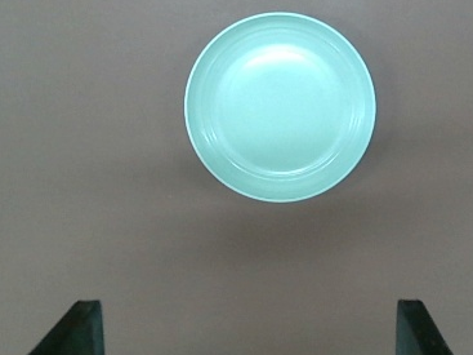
Q: Where along the depth axis is the green plate near (280, 107), counting from the camera (centimeters)?
A: 53.3 centimetres
Q: what in-plane offset gets the end effector aligned with the green plate near (280, 107) in the wrist cam view
Report lengths in centimeters.
A: 0.7 centimetres to the right / 4.5 centimetres up
